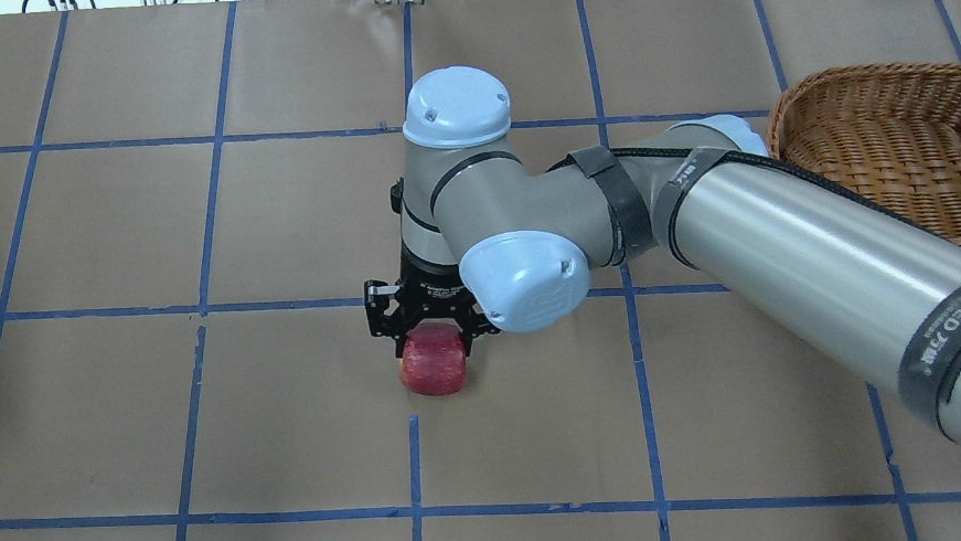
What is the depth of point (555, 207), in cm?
50.4
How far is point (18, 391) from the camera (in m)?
0.865
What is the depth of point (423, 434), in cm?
81.7
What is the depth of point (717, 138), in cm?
51.8
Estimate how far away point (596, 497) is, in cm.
78.0
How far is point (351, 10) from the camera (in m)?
1.066
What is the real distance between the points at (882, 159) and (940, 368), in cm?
70.8
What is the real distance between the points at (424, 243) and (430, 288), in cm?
5.7
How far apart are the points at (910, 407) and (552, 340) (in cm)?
51.3
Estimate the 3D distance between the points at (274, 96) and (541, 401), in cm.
52.6
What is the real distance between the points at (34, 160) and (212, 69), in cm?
26.0
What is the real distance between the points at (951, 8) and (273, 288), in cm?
95.4
